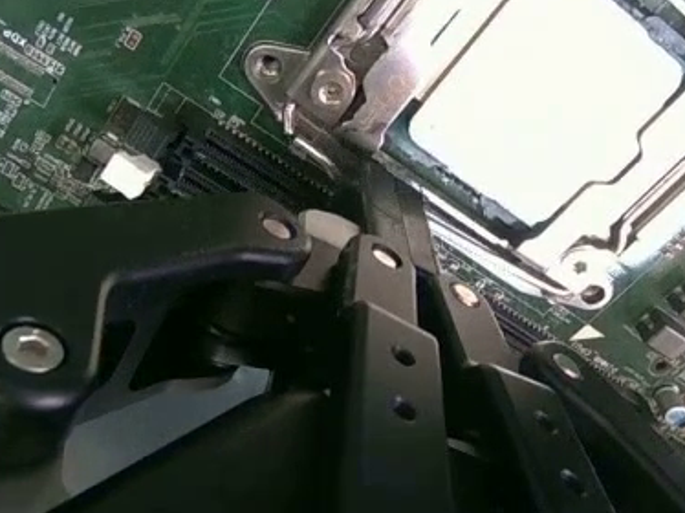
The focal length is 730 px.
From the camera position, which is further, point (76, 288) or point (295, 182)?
point (295, 182)

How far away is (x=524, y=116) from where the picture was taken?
146mm

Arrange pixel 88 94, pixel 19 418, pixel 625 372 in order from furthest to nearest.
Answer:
pixel 625 372 > pixel 88 94 > pixel 19 418

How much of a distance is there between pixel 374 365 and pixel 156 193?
82mm

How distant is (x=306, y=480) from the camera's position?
0.08 metres

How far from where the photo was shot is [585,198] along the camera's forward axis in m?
0.16

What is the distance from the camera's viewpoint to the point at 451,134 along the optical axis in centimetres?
14.8

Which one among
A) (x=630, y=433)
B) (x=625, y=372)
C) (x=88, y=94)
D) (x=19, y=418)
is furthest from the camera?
(x=625, y=372)

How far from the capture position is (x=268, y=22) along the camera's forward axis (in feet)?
0.47

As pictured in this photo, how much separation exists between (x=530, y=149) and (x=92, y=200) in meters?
0.09

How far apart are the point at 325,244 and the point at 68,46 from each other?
0.232ft

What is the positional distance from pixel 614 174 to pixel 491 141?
29mm

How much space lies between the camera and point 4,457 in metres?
0.07

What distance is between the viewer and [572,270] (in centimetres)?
16.8

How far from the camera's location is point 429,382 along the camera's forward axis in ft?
0.29

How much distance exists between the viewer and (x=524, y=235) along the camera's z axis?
163 millimetres

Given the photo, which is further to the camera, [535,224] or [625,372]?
[625,372]

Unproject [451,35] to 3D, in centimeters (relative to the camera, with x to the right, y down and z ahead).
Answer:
(2.1, -4.2, 13.9)

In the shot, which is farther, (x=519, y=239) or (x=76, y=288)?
(x=519, y=239)

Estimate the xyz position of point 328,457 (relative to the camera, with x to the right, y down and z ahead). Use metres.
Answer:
(-0.001, 0.021, 0.076)

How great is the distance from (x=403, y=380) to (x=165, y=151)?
75mm

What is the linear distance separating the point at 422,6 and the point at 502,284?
72mm

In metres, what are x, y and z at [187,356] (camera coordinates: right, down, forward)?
(-0.023, 0.015, 0.109)
